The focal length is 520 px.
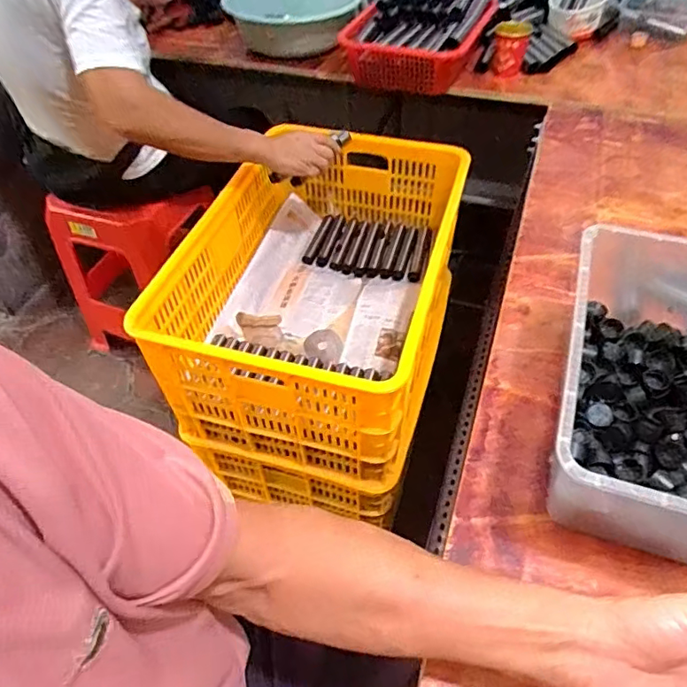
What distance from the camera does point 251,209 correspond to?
1.040m

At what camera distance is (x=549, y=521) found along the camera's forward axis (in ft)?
1.632

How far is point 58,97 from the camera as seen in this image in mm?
883

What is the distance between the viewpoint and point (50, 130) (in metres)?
0.997

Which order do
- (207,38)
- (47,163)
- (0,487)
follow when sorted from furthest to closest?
(207,38), (47,163), (0,487)

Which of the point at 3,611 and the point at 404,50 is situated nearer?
the point at 3,611

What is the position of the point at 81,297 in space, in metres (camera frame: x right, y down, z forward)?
(-0.661, -0.117, 1.326)

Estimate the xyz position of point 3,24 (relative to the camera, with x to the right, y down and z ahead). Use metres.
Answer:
(-0.539, -0.505, 0.830)

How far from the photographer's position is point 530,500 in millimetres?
519

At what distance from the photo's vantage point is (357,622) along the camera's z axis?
1.214 ft

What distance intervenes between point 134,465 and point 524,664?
284 mm

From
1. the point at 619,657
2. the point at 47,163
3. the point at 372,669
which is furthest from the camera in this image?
the point at 47,163

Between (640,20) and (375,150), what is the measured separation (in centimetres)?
63.9

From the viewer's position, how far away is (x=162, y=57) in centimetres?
122.7

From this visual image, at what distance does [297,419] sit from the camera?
80.7cm

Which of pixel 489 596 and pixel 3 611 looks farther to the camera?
pixel 489 596

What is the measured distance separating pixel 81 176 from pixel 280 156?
0.445m

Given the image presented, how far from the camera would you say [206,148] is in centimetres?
85.3

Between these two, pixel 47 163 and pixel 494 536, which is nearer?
pixel 494 536

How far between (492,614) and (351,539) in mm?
109

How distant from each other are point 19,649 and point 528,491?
44.2 cm

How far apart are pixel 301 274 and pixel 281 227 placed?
0.141 meters

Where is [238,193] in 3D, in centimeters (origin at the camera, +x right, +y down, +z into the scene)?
(-19.2, -27.5, 96.2)
